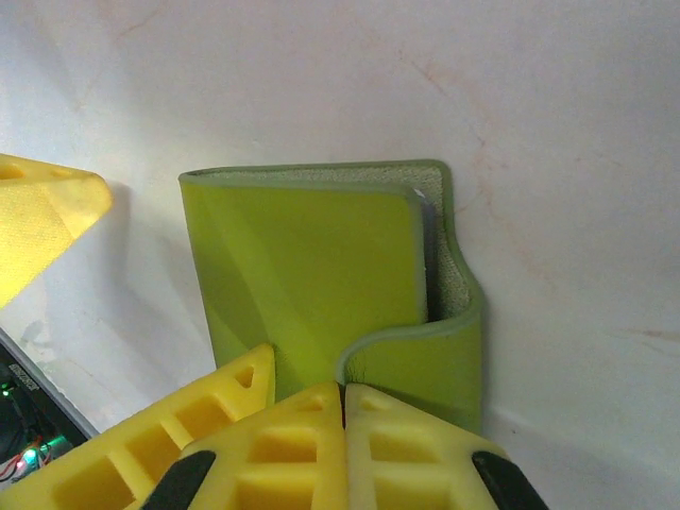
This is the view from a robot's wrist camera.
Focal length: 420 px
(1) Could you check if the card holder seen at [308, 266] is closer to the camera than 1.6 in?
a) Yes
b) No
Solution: b)
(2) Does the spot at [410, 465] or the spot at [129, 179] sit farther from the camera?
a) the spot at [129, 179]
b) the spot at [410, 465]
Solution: a)
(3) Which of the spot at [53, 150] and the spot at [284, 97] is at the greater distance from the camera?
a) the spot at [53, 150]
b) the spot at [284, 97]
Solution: a)
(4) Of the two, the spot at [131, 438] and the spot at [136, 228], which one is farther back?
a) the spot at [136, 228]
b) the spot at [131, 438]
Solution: a)
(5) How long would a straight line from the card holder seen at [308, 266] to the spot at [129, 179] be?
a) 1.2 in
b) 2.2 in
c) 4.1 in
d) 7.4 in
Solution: c)
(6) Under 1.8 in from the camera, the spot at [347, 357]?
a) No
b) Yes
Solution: a)
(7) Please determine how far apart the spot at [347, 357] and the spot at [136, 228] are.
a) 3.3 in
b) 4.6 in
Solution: b)
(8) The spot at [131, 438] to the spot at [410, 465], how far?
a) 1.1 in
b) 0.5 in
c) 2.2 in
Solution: c)
